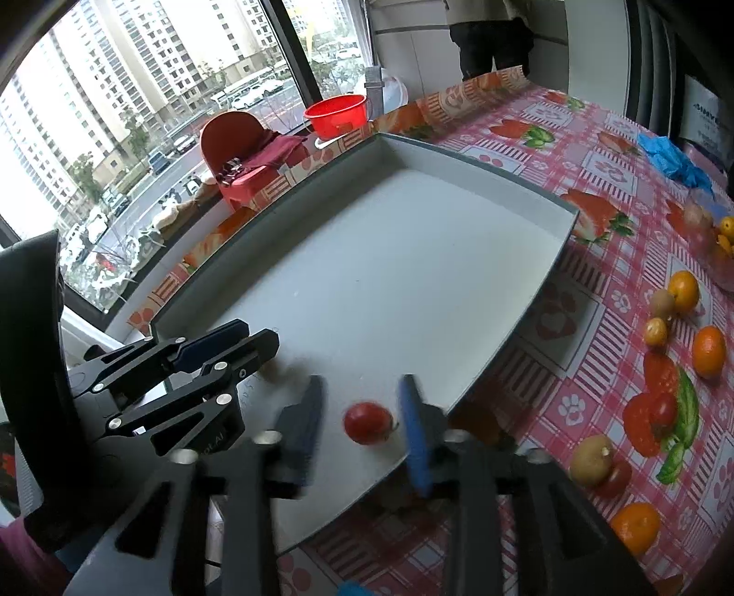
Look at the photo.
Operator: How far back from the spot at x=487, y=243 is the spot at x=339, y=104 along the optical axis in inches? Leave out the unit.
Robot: 41.4
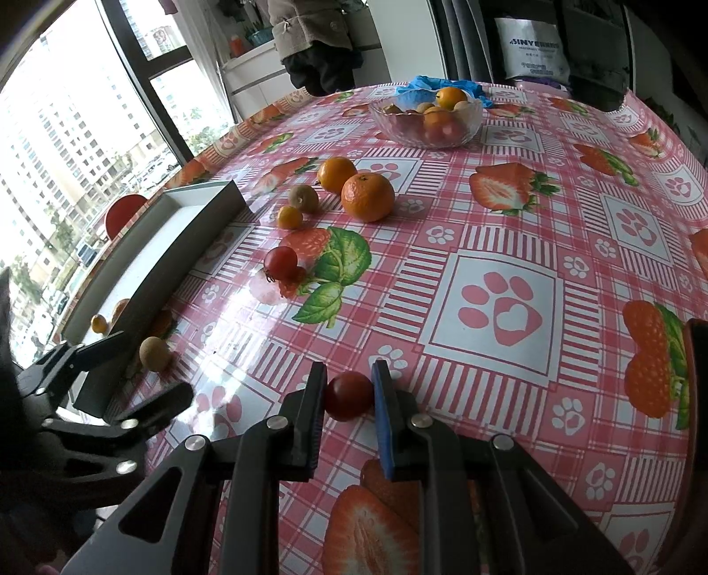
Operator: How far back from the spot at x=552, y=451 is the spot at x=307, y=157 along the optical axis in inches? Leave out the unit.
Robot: 9.0
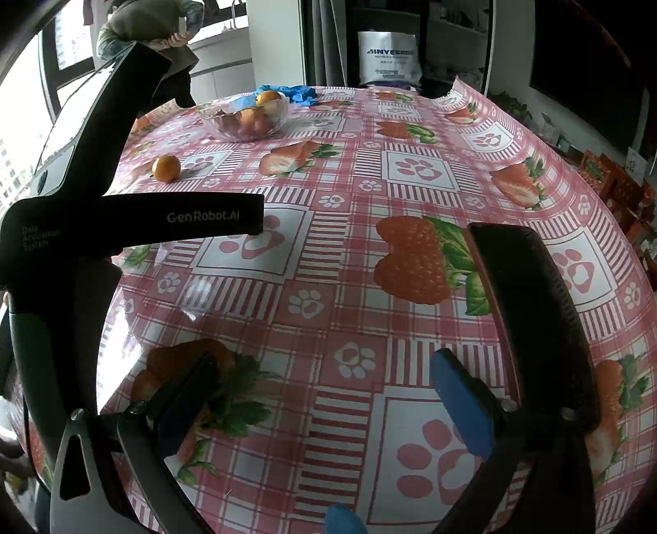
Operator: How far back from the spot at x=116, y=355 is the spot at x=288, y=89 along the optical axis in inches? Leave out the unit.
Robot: 12.2
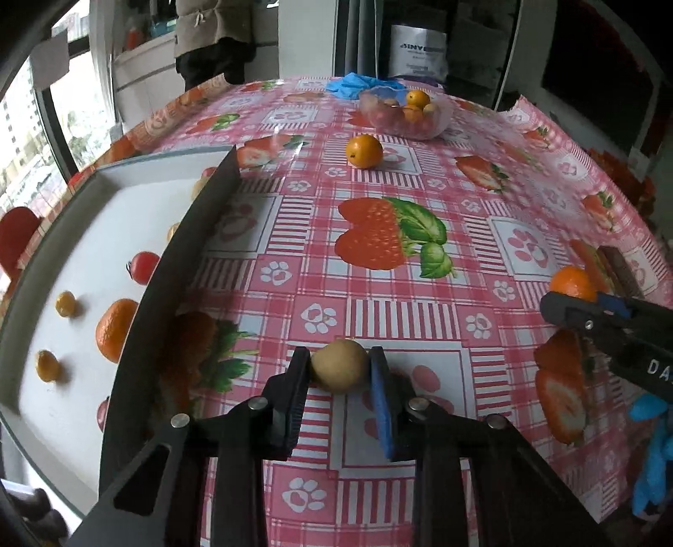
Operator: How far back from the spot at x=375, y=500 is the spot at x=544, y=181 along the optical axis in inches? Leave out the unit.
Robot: 7.3
